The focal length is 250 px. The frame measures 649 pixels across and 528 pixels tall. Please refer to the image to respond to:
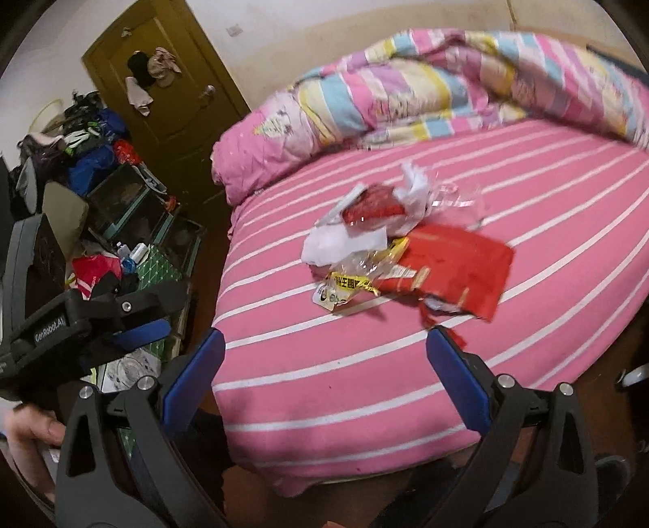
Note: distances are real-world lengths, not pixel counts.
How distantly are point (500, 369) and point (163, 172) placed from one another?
2.147 meters

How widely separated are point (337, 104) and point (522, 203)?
0.518m

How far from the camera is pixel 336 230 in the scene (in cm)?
35.9

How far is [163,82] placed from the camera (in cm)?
109.1

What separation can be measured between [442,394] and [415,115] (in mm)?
639

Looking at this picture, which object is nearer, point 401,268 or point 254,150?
point 401,268

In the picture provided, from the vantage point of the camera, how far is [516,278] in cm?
25.2

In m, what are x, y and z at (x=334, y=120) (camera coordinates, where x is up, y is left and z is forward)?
(0.380, -0.025, 0.601)

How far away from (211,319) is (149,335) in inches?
44.88

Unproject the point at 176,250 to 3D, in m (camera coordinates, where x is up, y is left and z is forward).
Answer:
(0.073, 1.060, 1.549)

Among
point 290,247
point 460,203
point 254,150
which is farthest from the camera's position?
point 254,150

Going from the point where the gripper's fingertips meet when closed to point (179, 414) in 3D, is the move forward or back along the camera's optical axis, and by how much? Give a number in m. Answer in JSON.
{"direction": "back", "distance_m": 0.060}

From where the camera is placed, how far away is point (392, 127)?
0.584 m

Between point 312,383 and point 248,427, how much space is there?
120 mm

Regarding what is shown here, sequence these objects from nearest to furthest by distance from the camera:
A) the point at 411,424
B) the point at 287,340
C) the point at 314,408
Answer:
the point at 411,424
the point at 314,408
the point at 287,340

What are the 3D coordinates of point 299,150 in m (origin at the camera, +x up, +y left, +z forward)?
(0.312, 0.073, 0.653)

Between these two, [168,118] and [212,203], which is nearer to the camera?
[168,118]

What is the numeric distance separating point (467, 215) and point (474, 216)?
1.3cm

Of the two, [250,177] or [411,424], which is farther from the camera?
[250,177]

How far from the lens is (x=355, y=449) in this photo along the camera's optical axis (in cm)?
23.8

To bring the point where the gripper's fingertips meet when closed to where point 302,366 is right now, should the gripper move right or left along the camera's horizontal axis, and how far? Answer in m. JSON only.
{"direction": "left", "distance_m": 0.031}

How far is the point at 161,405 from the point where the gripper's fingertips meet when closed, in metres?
0.090

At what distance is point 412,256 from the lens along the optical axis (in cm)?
30.3

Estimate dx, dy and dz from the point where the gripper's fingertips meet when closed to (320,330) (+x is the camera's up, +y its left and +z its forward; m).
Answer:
(-0.056, 0.008, 0.194)

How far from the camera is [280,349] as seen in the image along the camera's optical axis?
32.7 cm

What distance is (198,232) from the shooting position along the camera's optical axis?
1.898 meters

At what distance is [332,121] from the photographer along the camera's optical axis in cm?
60.3
